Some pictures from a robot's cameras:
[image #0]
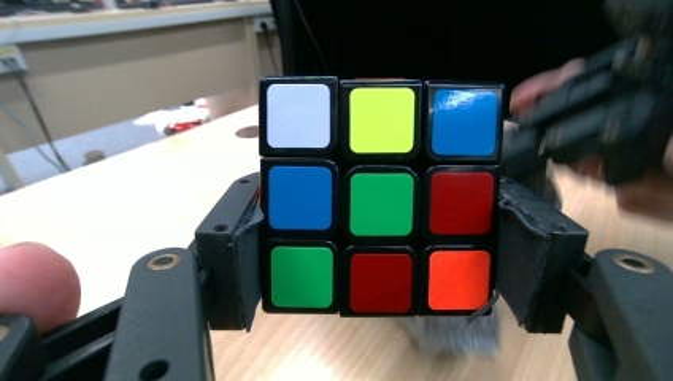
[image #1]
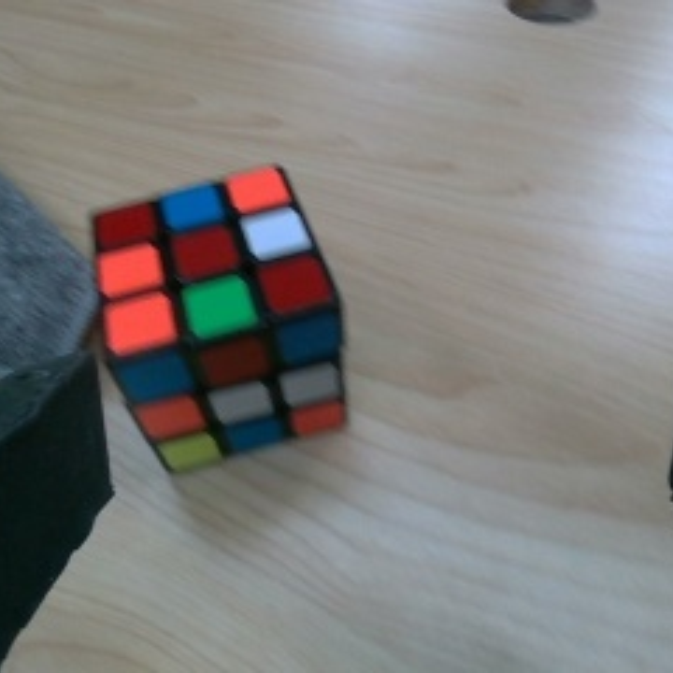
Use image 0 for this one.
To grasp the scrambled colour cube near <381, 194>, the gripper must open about 0.060 meters.
